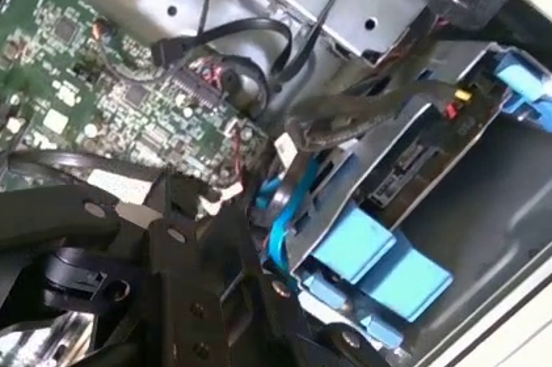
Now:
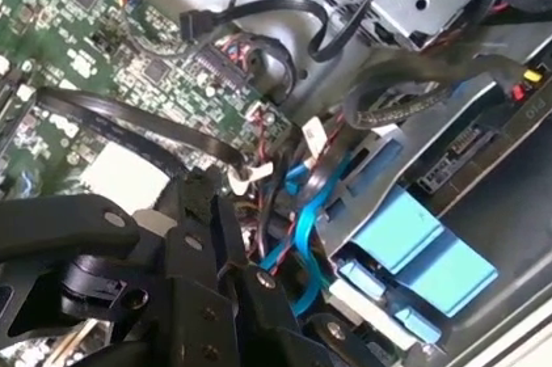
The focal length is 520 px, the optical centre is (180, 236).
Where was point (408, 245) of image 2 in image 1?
[364, 257]
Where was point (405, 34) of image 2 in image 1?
[358, 53]
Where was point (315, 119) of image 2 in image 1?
[285, 135]
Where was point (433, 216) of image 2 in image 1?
[385, 229]
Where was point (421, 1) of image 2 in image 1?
[370, 22]
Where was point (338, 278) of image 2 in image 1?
[302, 290]
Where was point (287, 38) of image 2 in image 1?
[259, 55]
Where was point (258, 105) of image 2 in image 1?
[235, 122]
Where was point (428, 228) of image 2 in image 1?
[381, 240]
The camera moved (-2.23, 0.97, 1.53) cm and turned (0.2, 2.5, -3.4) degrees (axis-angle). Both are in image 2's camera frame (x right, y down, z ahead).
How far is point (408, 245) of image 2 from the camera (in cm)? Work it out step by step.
Same point in image 1: (364, 257)
Lens distortion: small
With the camera's turn undone = (364, 257) rotated by (-0.2, -2.5, 3.4) degrees = (337, 269)
Shift in x = 337 − 408 = -71 px
Pixels from centre = 337 − 180 = 157 px
Depth = (focal length × move right − pixels from centre × move ahead) / shift = (520 × (-2.23) − 157 × 1.53) / (-71) = (-1159.6 − 240.21) / (-71) = -1399.81 / (-71) = 19.7 cm
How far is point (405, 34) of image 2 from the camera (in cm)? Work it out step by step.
Same point in image 1: (358, 53)
Lens distortion: small
With the camera's turn undone = (358, 53) rotated by (-0.2, -2.5, 3.4) degrees = (343, 68)
Shift in x = 343 − 405 = -62 px
Pixels from centre = 343 − 180 = 163 px
Depth = (focal length × move right − pixels from centre × move ahead) / shift = (520 × (-2.23) − 163 × 1.53) / (-62) = (-1159.6 − 249.39) / (-62) = -1408.99 / (-62) = 22.7 cm
